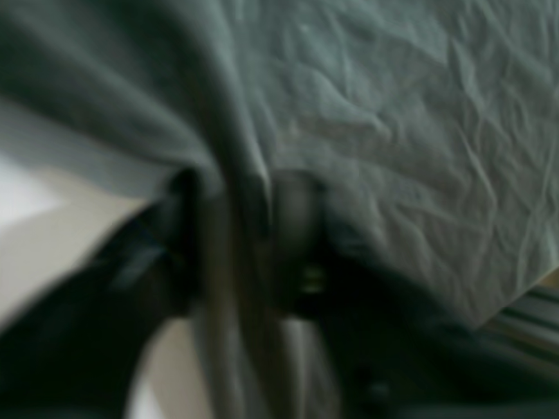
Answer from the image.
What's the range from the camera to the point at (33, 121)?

approximately 78 mm

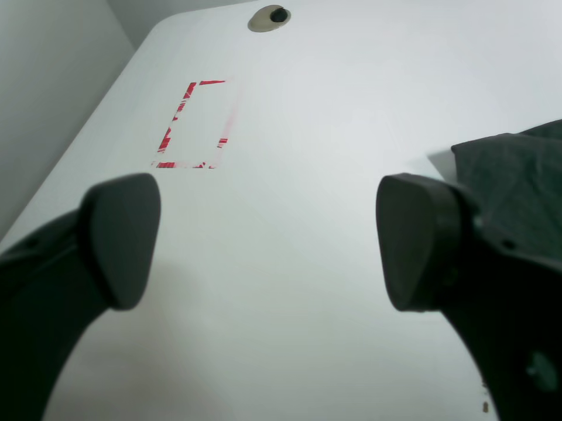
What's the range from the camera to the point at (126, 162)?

approximately 384 mm

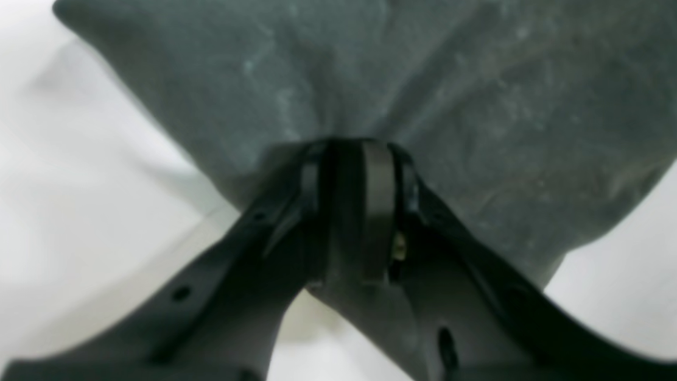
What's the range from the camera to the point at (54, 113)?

approximately 101 mm

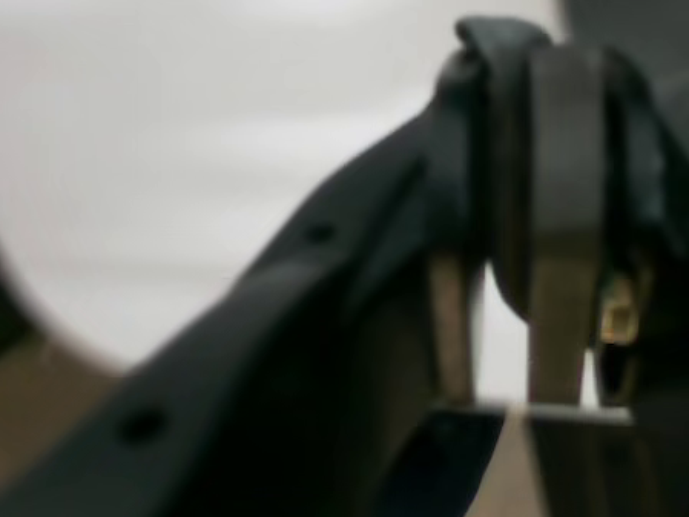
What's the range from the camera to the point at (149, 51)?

approximately 272 mm

